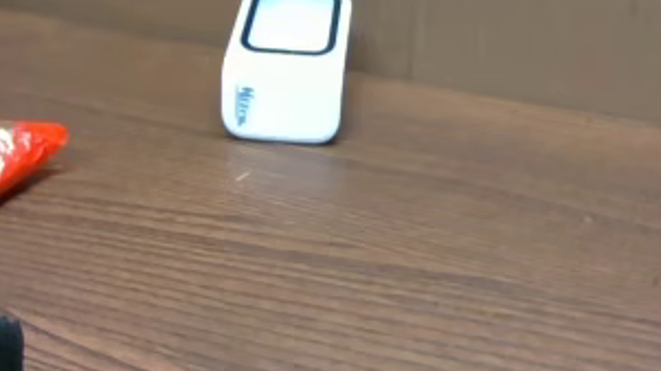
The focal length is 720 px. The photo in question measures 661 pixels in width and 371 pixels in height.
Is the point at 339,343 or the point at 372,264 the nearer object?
the point at 339,343

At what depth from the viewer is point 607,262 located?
1.402ft

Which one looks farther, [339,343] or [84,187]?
[84,187]

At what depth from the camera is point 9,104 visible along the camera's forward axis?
22.96 inches

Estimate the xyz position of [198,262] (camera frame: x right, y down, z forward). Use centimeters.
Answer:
(-7.4, 4.3, 41.7)

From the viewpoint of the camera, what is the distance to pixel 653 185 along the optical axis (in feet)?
1.66

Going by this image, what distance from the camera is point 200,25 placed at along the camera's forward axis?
28.39 inches

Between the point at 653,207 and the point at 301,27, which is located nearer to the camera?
the point at 653,207

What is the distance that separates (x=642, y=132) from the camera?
0.58 m

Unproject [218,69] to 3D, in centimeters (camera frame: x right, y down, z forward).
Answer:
(-10.4, -10.9, 66.2)

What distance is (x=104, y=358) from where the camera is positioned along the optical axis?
1.161ft

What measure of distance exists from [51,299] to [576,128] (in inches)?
16.27

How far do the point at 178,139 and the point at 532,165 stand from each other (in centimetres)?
26.4

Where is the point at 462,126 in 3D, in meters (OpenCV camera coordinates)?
(0.108, -0.049, 0.578)

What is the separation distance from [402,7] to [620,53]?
19.0 centimetres

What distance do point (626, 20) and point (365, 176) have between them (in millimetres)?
257

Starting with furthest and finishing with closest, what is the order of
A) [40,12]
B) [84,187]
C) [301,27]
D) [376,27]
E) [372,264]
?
[40,12] > [376,27] > [301,27] > [84,187] > [372,264]

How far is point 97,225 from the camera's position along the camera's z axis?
0.45m

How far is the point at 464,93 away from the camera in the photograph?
0.63m

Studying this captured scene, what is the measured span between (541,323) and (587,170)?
7.08 inches

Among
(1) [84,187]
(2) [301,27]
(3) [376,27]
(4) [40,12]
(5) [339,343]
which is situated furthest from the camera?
(4) [40,12]

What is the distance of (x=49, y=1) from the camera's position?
2.576 ft

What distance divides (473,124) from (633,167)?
0.13 m
